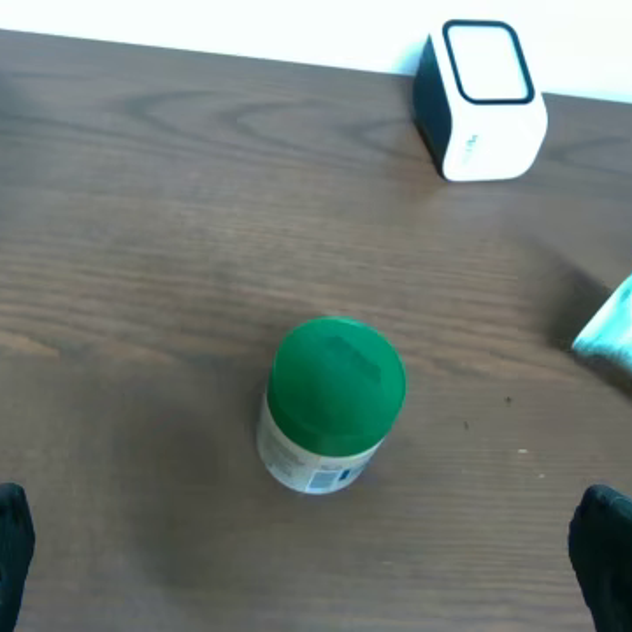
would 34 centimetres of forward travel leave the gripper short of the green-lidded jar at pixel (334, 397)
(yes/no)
no
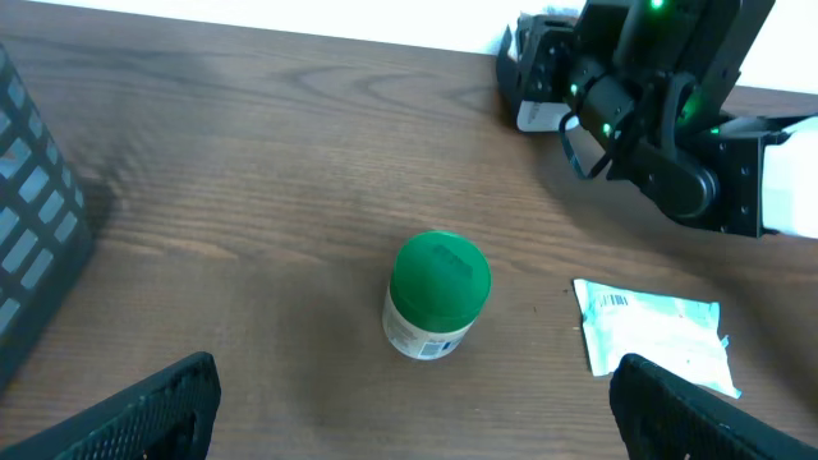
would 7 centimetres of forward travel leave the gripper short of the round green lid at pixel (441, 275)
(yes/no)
yes
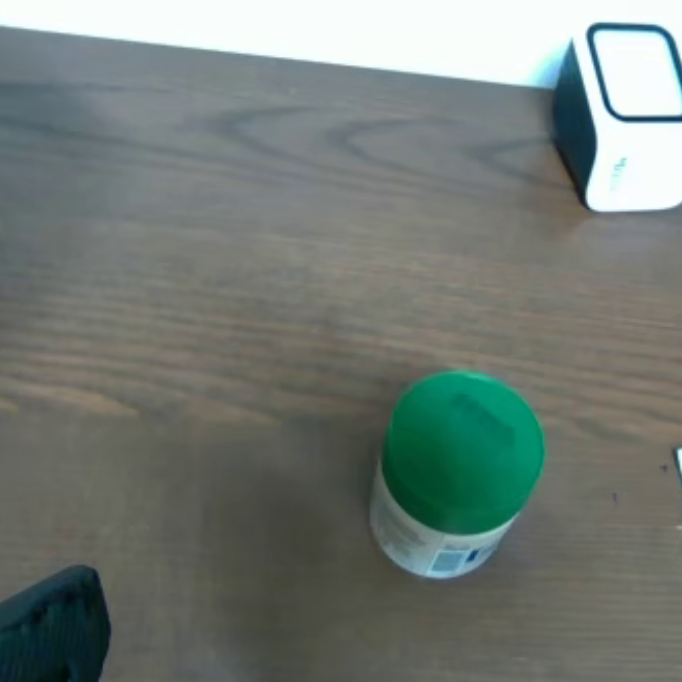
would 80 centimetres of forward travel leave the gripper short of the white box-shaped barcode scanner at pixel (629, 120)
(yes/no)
no
